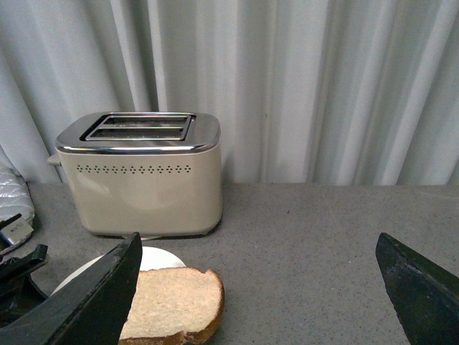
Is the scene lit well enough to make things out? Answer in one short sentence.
Yes, the light is soft and fairly even, so the main objects are easy to see.

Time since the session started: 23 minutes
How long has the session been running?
23 minutes

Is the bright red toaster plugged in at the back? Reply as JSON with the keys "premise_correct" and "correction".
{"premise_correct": false, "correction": "The toaster is cream with a shiny metal top, not bright red."}

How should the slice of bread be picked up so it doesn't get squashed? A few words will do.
Gently, by the crust edges

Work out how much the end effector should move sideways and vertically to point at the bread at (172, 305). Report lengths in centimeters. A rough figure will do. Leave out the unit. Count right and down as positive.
[-7, 22]

